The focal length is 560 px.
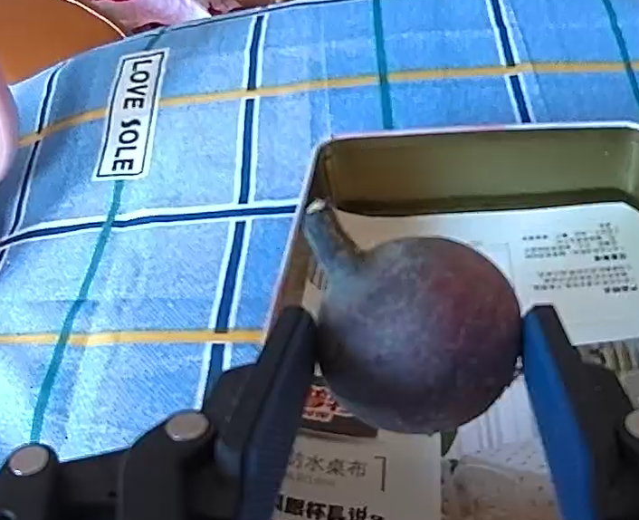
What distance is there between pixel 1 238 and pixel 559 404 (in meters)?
0.327

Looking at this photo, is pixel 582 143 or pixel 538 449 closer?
pixel 538 449

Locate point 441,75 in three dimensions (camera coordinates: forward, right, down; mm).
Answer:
(303, 69, -107)

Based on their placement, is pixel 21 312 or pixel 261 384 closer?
pixel 261 384

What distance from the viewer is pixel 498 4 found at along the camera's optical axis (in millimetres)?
315

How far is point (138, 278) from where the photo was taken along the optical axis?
0.259m

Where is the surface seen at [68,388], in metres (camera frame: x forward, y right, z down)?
(0.213, -0.107, 0.056)

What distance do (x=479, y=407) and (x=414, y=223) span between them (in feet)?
0.506

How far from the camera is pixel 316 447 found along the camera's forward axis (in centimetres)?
17.6

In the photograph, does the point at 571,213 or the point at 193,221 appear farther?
the point at 193,221

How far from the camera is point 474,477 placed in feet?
0.536

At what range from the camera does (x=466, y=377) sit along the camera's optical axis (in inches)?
4.14

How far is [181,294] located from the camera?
246 mm

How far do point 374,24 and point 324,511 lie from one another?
0.280 meters

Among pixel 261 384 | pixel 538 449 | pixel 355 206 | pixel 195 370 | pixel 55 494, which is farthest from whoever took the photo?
pixel 355 206

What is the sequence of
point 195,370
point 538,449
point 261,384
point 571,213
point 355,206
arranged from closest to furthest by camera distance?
point 261,384 → point 538,449 → point 195,370 → point 571,213 → point 355,206

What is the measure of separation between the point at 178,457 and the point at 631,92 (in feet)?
1.050

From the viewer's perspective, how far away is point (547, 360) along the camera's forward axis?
0.094 meters

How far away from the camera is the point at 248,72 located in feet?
1.053

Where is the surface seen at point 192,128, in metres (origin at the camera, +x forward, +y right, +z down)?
(0.309, -0.075, -0.074)

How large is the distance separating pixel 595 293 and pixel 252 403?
0.170m

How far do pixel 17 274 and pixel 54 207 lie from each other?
0.049 metres

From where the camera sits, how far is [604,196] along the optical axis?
0.233m
